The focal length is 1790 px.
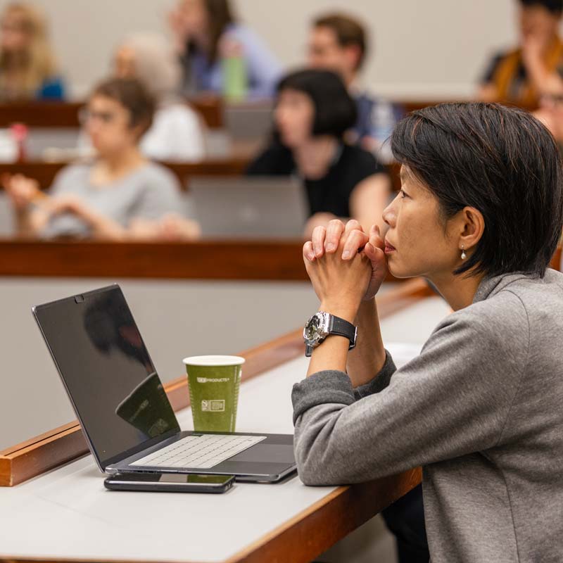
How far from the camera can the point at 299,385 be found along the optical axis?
204cm

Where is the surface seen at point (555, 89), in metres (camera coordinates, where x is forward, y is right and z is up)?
(7.35, 1.13, 0.79)

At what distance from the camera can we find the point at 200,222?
526 centimetres

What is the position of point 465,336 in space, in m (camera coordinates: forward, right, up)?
(1.84, 0.19, -0.06)

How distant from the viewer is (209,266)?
472 cm

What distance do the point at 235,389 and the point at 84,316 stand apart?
10.3 inches

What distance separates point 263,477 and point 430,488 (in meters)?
0.18

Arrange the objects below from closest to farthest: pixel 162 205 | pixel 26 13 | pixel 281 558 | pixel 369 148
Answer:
pixel 281 558
pixel 162 205
pixel 369 148
pixel 26 13

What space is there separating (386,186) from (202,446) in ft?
12.3

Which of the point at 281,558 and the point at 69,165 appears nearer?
the point at 281,558

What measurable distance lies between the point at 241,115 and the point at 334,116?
2.27 m

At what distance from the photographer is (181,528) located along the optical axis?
5.66 ft

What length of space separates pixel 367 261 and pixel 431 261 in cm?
13

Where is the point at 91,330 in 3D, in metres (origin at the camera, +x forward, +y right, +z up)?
(2.15, -0.23, -0.06)

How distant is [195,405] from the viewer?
7.51 ft

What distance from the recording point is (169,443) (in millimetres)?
2180

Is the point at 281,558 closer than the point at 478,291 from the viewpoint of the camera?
Yes

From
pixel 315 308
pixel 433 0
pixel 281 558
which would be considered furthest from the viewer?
pixel 433 0

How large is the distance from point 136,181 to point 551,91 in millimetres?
1906

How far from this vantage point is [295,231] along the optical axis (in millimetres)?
5137

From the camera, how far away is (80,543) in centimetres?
167

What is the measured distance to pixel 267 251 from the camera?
474 cm

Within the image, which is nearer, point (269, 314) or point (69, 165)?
point (269, 314)
